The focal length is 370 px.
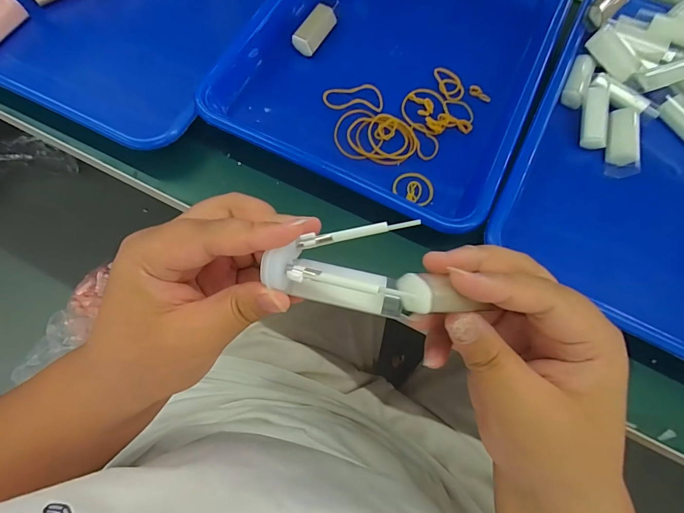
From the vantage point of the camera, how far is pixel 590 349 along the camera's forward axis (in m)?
0.173

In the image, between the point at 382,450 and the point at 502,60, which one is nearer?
the point at 502,60

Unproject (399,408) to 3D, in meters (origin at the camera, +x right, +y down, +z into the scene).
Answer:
(0.074, 0.193, 0.470)

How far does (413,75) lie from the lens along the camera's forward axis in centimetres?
34.6

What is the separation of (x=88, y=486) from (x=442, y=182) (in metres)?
0.301

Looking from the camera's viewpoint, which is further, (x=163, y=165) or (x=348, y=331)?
(x=348, y=331)

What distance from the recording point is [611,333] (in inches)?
6.91

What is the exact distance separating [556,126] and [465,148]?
98mm

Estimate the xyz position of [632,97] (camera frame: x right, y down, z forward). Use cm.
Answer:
(25.2, -13.8, 32.1)

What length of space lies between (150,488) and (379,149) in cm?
27.6

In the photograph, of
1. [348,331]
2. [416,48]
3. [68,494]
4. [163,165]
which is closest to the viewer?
[68,494]

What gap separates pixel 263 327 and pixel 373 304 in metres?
0.292

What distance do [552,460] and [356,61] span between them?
339 mm

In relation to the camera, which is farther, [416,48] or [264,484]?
[416,48]

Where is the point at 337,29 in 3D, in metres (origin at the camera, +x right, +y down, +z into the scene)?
(-0.004, -0.212, 0.344)

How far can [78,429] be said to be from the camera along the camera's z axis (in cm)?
20.7

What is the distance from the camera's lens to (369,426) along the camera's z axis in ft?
1.337

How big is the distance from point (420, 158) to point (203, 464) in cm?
27.1

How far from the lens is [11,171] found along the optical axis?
1.095 metres

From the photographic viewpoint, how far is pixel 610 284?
339mm

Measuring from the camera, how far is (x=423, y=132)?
31.8cm

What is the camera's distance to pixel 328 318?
1.539 feet

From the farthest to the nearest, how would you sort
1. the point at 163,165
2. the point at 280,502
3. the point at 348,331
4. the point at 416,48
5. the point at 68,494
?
the point at 348,331 > the point at 416,48 > the point at 163,165 > the point at 280,502 > the point at 68,494
